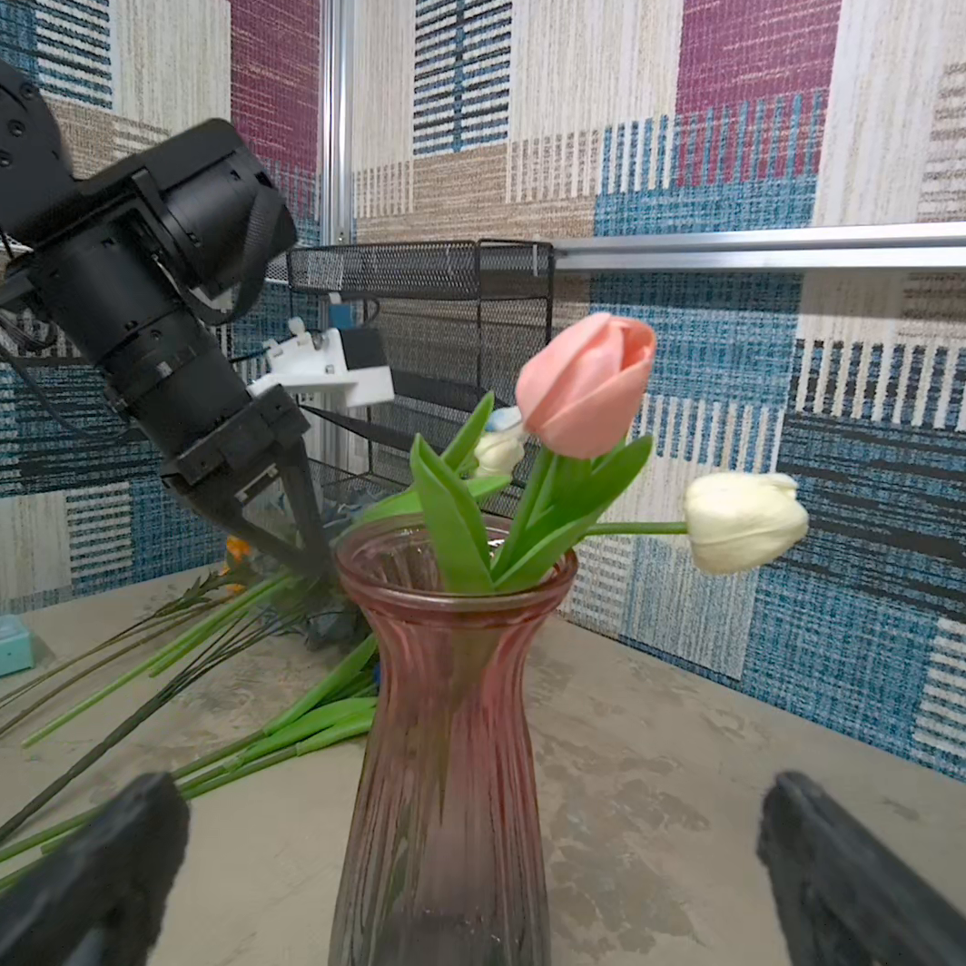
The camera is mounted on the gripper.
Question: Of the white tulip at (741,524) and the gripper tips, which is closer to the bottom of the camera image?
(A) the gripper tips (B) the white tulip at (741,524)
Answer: A

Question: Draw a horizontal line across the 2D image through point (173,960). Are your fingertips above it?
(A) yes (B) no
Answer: A

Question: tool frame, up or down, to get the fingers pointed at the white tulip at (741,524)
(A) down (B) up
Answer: A

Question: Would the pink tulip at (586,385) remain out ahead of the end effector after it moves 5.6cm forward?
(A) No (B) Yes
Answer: B

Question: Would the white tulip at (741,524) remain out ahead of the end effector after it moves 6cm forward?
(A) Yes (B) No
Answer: A

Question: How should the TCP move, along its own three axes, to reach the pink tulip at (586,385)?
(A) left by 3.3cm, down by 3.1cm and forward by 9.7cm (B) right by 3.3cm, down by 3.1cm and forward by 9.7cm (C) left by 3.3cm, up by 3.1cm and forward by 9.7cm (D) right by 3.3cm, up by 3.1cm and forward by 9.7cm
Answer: D

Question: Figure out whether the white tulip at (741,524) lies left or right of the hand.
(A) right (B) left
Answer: A

